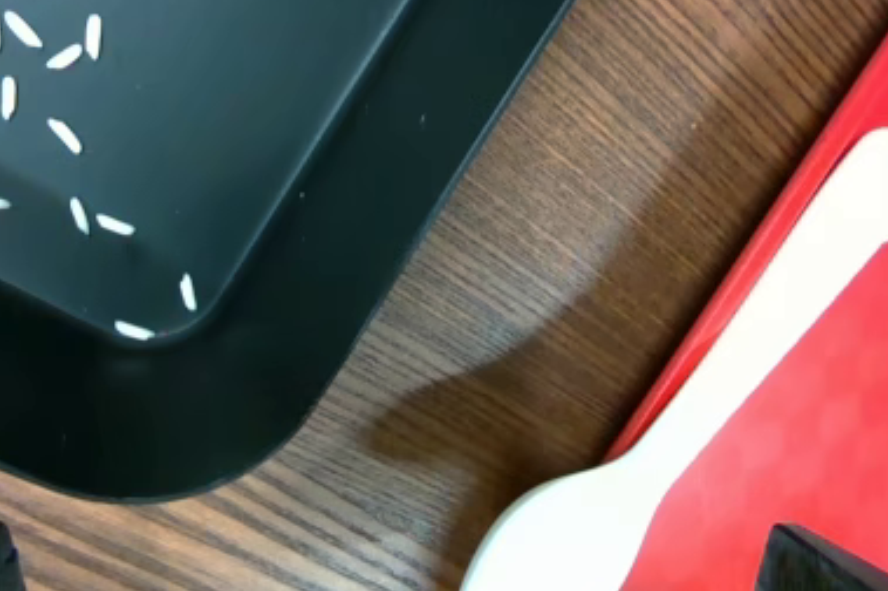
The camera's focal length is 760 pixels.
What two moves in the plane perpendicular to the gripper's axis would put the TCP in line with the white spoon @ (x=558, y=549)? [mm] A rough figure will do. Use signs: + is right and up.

37, -54

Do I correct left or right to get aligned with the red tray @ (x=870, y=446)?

right

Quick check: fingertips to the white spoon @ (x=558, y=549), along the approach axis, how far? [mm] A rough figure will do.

57

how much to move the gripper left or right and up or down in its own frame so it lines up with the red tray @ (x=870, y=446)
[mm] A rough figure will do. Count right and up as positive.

131, -57

